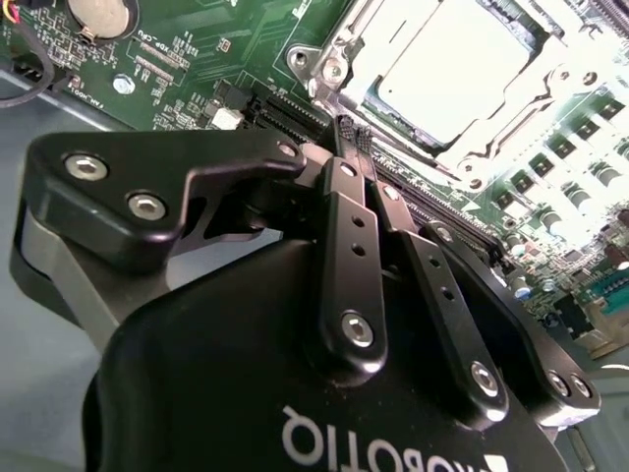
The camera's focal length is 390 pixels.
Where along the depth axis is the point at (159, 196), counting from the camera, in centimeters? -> 7.9 cm
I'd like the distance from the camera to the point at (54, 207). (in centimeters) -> 7.1 cm
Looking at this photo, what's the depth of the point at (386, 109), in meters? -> 0.151 m
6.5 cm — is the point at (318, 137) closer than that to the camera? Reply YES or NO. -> NO
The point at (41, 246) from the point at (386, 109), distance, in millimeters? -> 122 mm
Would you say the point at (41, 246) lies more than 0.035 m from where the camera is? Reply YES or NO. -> YES
